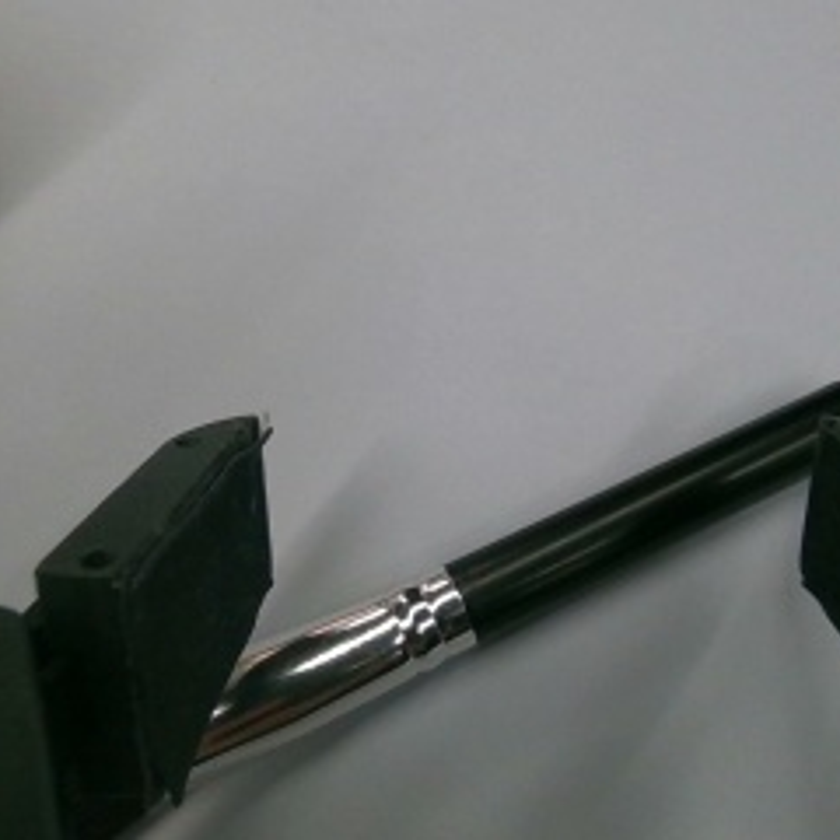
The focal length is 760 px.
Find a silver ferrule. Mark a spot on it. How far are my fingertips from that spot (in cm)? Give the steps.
Where the fingertips would meet: at (524, 470), depth ≈ 11.4 cm
Silver ferrule: at (341, 659), depth ≈ 10.3 cm
Ahead = object depth - fingertip depth = 10.3 - 11.4 = -1.1 cm
Right of the fingertips ≈ -2.6 cm
Down from the fingertips ≈ 2.5 cm
Straight-line distance = sqrt(ahead^2 + right^2 + down^2) = sqrt((-1.1)^2 + (-2.6)^2 + 2.5^2) = 3.8 cm
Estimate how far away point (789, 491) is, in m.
0.124
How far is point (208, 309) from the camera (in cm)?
13.9
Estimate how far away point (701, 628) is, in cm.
11.5
